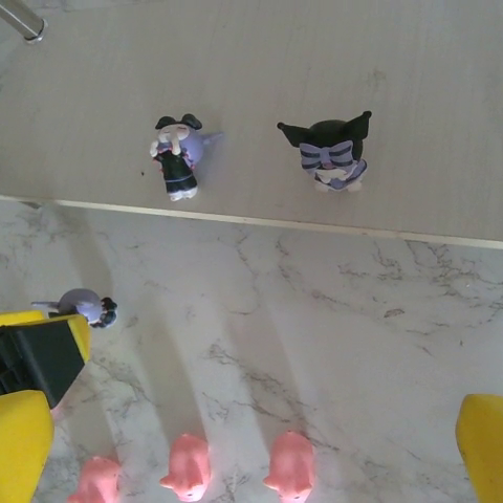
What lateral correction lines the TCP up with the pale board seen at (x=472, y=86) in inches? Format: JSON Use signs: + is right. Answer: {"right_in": 5.4}
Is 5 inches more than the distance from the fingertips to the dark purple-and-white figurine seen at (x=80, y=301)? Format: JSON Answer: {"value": false}
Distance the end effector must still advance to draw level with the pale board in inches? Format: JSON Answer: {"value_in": 8.4}
